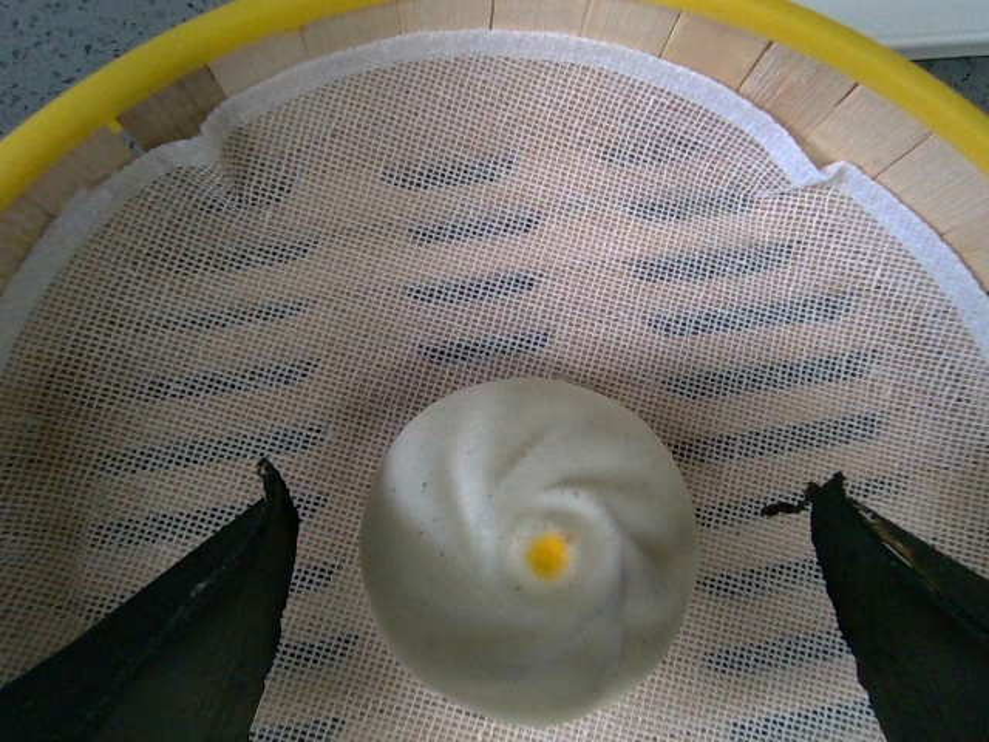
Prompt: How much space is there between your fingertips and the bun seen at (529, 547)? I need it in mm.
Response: 18

